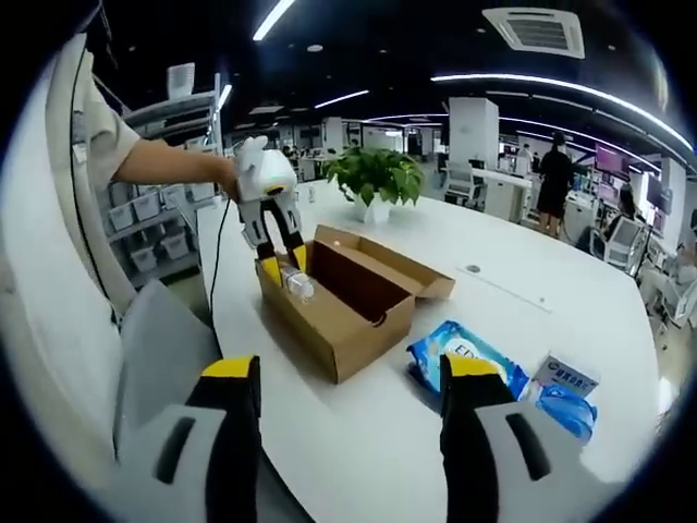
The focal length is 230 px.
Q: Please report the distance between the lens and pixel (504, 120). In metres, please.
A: 4.378 m.
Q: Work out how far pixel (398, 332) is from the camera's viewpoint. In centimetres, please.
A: 34.0 cm.
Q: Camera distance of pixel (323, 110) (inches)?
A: 224.0 in.
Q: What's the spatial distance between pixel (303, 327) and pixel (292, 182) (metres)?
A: 0.202 m.
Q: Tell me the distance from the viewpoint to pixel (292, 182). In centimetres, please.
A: 27.5 cm.
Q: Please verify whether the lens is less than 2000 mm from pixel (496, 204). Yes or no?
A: No.
